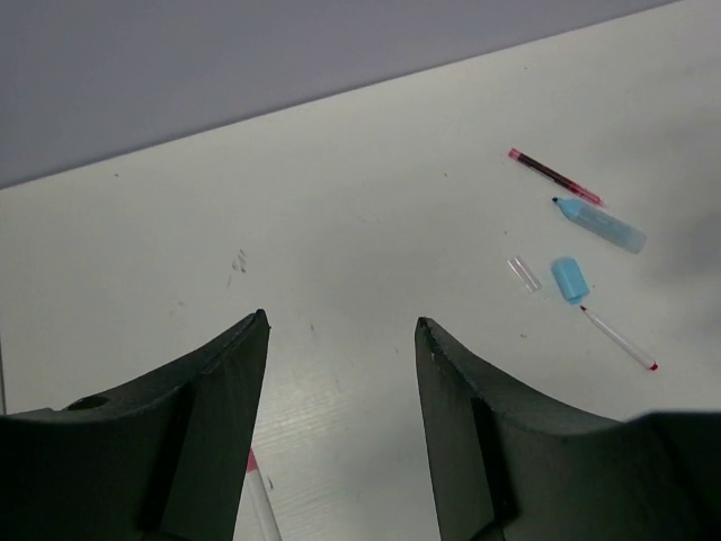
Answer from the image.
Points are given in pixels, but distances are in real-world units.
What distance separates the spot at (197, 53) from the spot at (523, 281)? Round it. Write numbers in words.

thirty-nine centimetres

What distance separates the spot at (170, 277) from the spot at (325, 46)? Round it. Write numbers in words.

twenty-nine centimetres

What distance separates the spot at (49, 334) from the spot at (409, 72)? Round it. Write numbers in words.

forty-nine centimetres

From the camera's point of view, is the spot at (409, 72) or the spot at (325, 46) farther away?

the spot at (409, 72)

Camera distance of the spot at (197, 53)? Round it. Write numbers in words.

forty-two centimetres

